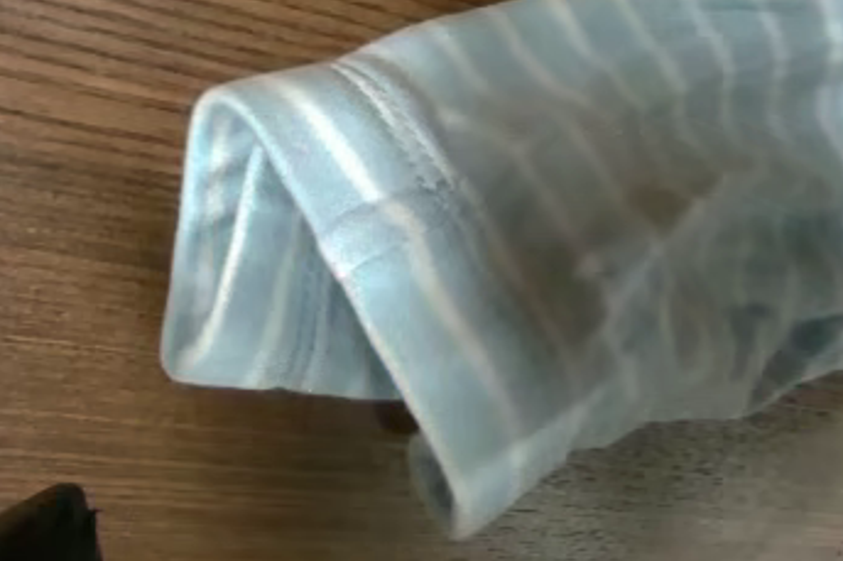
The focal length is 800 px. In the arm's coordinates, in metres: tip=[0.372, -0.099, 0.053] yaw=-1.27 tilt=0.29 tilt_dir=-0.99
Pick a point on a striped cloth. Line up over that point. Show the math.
Striped cloth: at (631, 202)
Where the gripper would land: (411, 350)
Gap right in the image ≈ 0.045 m
Gap up in the image ≈ 0.019 m
Image right, in the arm's axes = (cos(yaw), sin(yaw)) = (cos(-1.27), sin(-1.27)) = (0.296, -0.955)
Image up, in the arm's axes = (-sin(yaw), cos(yaw)) = (0.955, 0.296)
Move = gap right * image right + gap up * image up = 0.045 * (0.296, -0.955) + 0.019 * (0.955, 0.296) = (0.031, -0.037) m
Goal = tip + move = (0.372, -0.099) + (0.031, -0.037) = (0.403, -0.136) m
Distance to move = sqrt(0.031^2 + (-0.037)^2) = 0.048 m
Lined up already (within 0.02 m)? 0.048 >= 0.02, so no
